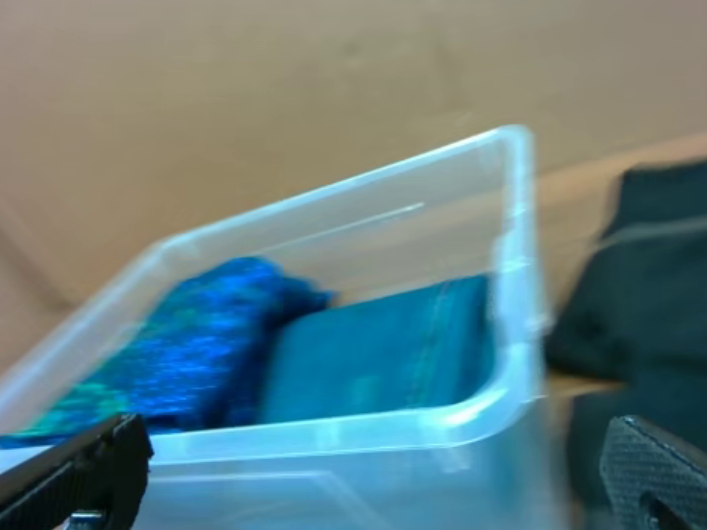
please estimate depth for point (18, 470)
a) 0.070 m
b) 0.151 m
a
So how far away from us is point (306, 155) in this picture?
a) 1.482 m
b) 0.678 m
b
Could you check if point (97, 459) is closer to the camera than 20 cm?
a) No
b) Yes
b
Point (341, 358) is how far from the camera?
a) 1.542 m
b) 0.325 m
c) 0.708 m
b
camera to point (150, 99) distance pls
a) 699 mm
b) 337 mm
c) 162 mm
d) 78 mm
a
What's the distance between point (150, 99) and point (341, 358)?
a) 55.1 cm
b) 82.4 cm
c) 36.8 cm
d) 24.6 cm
a
